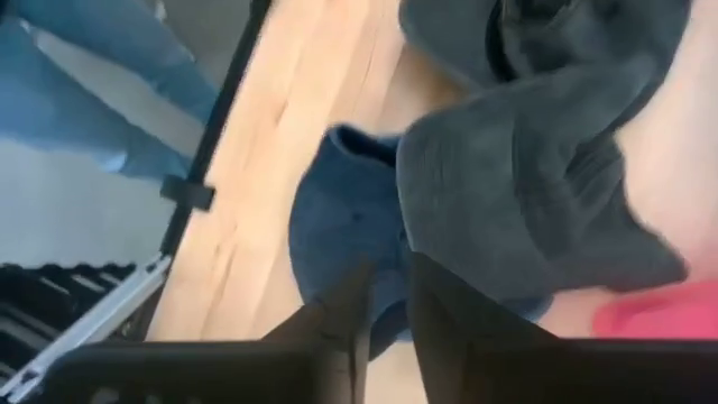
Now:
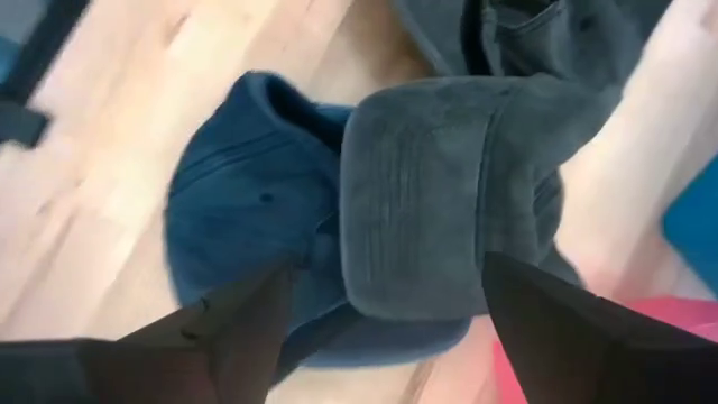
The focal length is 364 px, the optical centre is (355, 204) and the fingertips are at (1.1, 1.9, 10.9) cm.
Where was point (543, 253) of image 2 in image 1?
[589, 214]
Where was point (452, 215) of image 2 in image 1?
[494, 198]
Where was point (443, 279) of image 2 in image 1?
[499, 254]
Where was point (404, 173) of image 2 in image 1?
[445, 172]
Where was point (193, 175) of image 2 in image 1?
[302, 210]
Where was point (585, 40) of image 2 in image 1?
[619, 24]
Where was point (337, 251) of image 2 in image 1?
[408, 245]
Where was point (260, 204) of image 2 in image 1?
[353, 222]
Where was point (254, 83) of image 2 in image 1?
[331, 134]
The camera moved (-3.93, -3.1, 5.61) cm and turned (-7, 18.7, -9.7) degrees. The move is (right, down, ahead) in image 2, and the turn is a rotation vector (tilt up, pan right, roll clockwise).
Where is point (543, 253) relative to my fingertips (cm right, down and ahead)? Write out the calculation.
Match in image 1: (589, 214)
Lens distortion: small
Corrected for the turn = (589, 214) rotated by (7, -18.7, 9.7) degrees = (445, 196)
Shift in x = 445 - 543 = -98 px
Pixels from centre = 445 - 355 = 90 px
Depth = (focal length · move right - pixels from centre · move ahead) / shift = (364 · (-3.93) - 90 · 5.61) / (-98) = (-1430.52 - 504.9) / (-98) = -1935.42 / (-98) = 19.7 cm
Right of the camera = (x - centre x) · depth / focal length = (543 - 355) · 19.7 / 364 = 10.2 cm
Down from the camera = (y - centre y) · depth / focal length = (253 - 204) · 19.7 / 364 = 2.7 cm
Offset = (right, down, depth) - fingertips = (10.2, 2.7, 19.7) - (1.1, 1.9, 10.9) = (9.1, 0.8, 8.8) cm
Between the fingers? no
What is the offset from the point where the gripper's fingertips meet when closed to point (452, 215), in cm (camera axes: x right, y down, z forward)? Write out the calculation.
Match in image 1: (494, 198)
Lens distortion: small
Corrected for the turn = (494, 198) rotated by (7, -18.7, 9.7) degrees = (373, 167)
Shift in x = 373 - 452 = -79 px
Pixels from centre = 373 - 355 = 18 px
Depth = (focal length · move right - pixels from centre · move ahead) / shift = (364 · (-3.93) - 18 · 5.61) / (-79) = (-1430.52 - 100.98) / (-79) = -1531.5 / (-79) = 19.4 cm
Right of the camera = (x - centre x) · depth / focal length = (452 - 355) · 19.4 / 364 = 5.2 cm
Down from the camera = (y - centre y) · depth / focal length = (215 - 204) · 19.4 / 364 = 0.6 cm
Offset = (right, down, depth) - fingertips = (5.2, 0.6, 19.4) - (1.1, 1.9, 10.9) = (4.1, -1.3, 8.5) cm
Between the fingers? no
